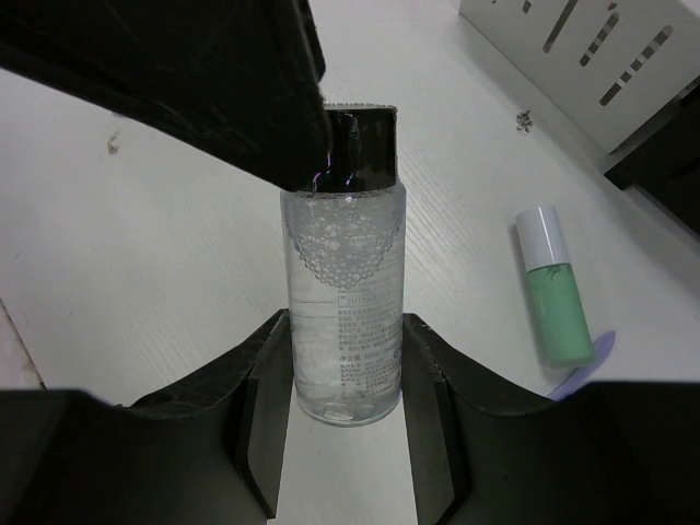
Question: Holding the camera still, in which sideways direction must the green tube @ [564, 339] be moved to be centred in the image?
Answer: Left.

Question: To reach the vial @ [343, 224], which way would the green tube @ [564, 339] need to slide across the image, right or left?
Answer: Left.

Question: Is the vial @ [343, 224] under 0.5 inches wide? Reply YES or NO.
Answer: NO.

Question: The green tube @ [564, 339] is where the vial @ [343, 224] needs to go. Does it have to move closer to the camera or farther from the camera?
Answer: Farther.

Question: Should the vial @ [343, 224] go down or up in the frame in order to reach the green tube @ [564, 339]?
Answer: Down.

